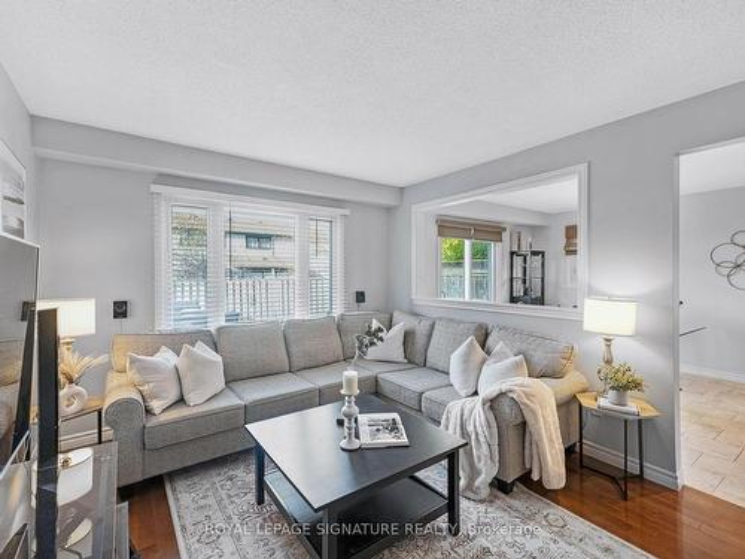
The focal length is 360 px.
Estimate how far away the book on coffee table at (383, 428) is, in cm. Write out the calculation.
Endpoints: (357, 431), (406, 431)
True size: about 27.1 cm
Size in pixels = 406 - 357 = 49 px
Distance = focal length * true size / size in pixels = 360 * 27.1 / 49 = 199.1 cm
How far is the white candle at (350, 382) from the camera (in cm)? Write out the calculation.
Endpoints: (349, 369), (349, 396)
True size: about 14.4 cm
Size in pixels = 396 - 369 = 27 px
Distance = focal length * true size / size in pixels = 360 * 14.4 / 27 = 192.0 cm
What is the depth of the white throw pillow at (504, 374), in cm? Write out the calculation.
Endpoints: (478, 383), (526, 364)
True size: about 36.8 cm
Size in pixels = sqrt((526 - 478)^2 + (383 - 364)^2) = 52 px
Distance = focal length * true size / size in pixels = 360 * 36.8 / 52 = 254.8 cm
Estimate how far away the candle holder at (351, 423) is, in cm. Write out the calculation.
Endpoints: (349, 395), (349, 451)
True size: about 31.3 cm
Size in pixels = 451 - 395 = 56 px
Distance = focal length * true size / size in pixels = 360 * 31.3 / 56 = 201.2 cm
